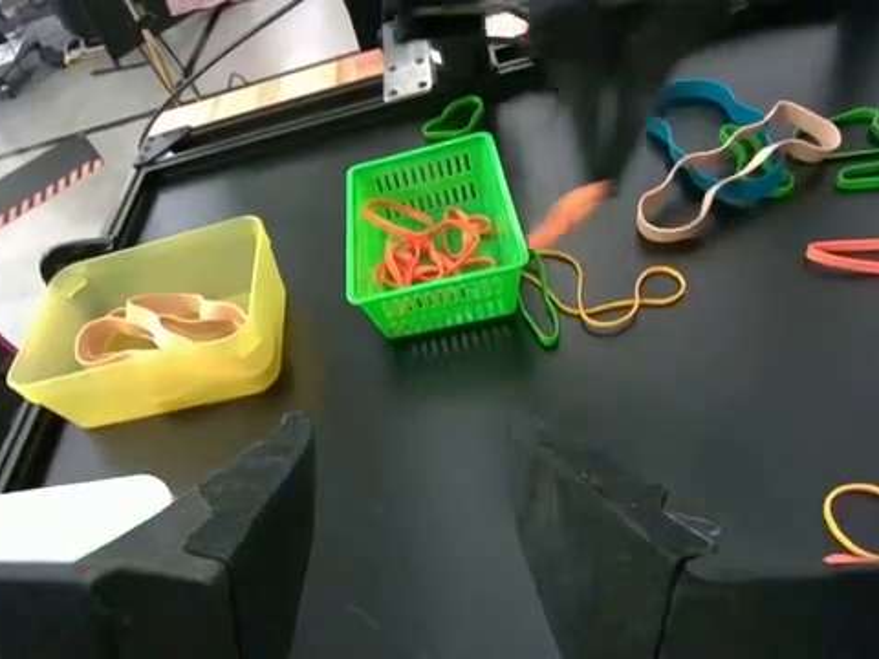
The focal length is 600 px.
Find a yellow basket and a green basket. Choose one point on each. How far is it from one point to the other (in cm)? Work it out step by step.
Yellow basket: at (213, 262), depth ~ 46.8 cm
Green basket: at (445, 174), depth ~ 47.0 cm
Gap across the image ~ 19.7 cm
Depth gap = 47.0 - 46.8 = 0.2 cm
Total distance = sqrt(gap across the image**2 + depth gap**2) = sqrt(19.7**2 + 0.2**2) = 19.7 cm
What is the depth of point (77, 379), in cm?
39.8
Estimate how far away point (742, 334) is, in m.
0.34
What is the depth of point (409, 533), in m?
0.33
